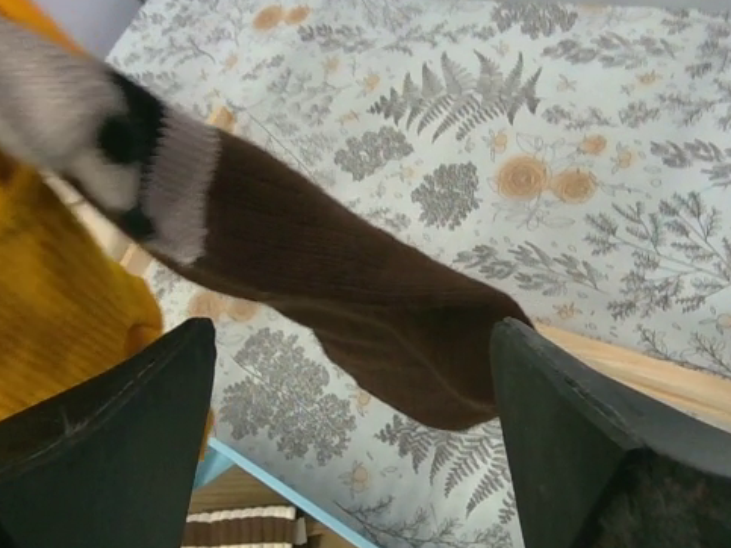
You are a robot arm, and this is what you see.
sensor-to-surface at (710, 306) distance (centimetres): 41.0
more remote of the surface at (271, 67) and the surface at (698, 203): surface at (271, 67)
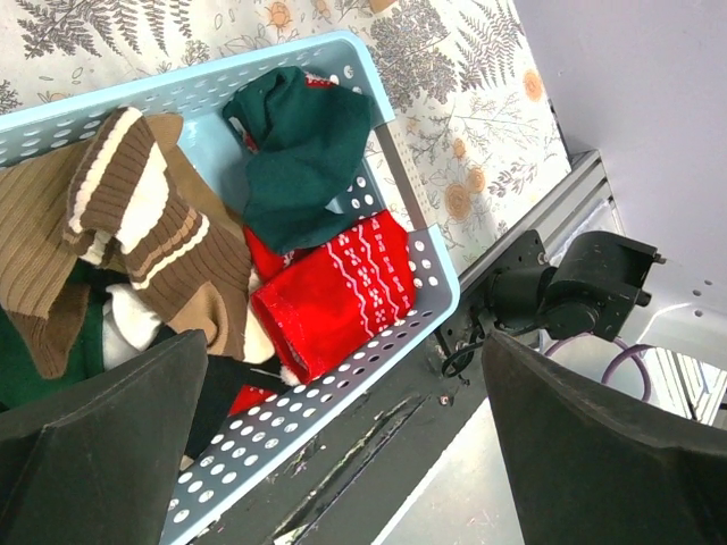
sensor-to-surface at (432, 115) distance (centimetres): 48.7
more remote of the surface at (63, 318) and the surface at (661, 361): surface at (661, 361)
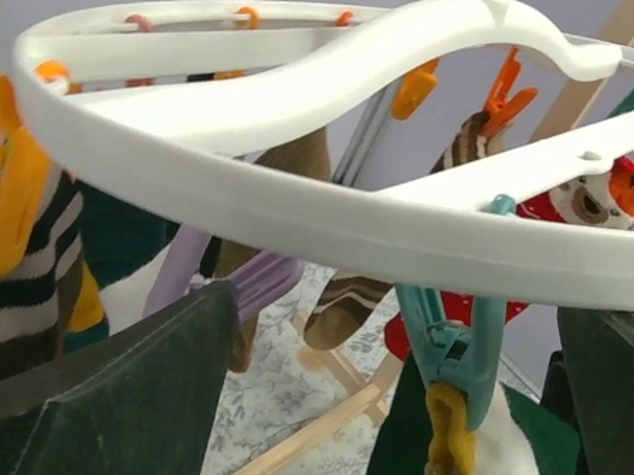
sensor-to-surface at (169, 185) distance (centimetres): 11.6
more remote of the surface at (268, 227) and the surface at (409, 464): surface at (409, 464)
